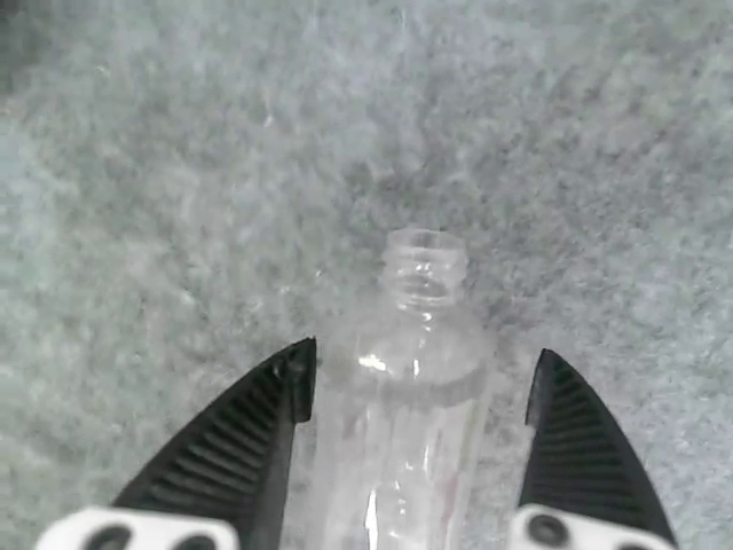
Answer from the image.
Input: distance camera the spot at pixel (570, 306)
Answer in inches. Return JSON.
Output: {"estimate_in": 6.0}
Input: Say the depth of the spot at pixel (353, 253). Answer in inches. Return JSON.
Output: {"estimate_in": 5.6}
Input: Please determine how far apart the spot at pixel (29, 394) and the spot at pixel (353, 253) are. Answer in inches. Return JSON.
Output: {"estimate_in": 4.0}
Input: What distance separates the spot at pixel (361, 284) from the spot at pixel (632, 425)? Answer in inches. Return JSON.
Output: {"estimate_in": 4.0}
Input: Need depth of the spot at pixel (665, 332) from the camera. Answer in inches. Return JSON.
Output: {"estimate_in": 6.2}
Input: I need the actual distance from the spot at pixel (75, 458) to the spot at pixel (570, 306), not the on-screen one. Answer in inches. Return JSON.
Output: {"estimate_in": 6.1}
